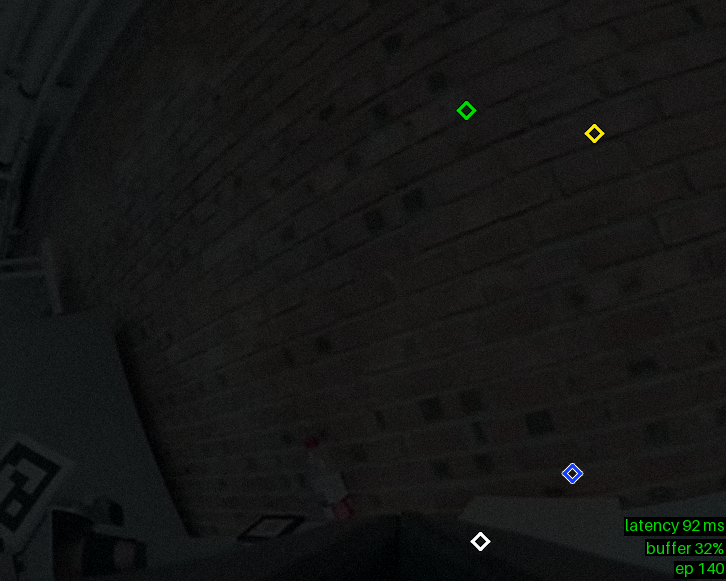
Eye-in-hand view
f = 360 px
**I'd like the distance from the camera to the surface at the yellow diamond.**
0.449 metres

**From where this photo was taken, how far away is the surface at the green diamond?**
0.545 metres

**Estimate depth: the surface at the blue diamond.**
0.478 metres

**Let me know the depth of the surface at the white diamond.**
0.078 metres

